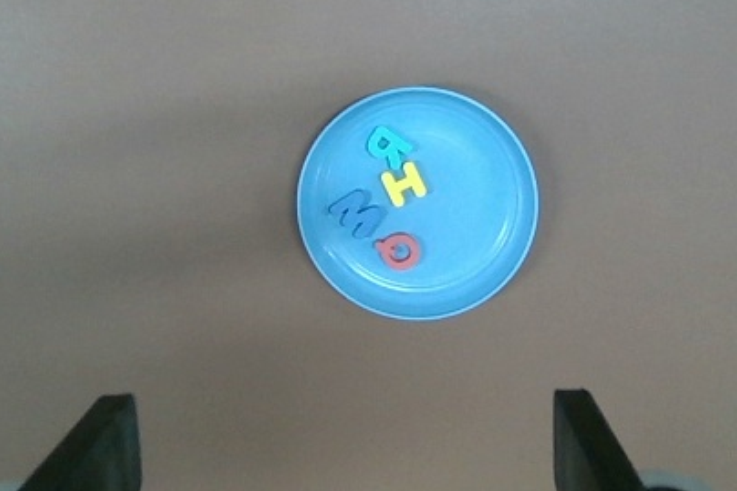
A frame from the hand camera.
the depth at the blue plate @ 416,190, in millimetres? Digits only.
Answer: 593
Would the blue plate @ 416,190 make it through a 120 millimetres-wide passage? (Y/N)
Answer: N
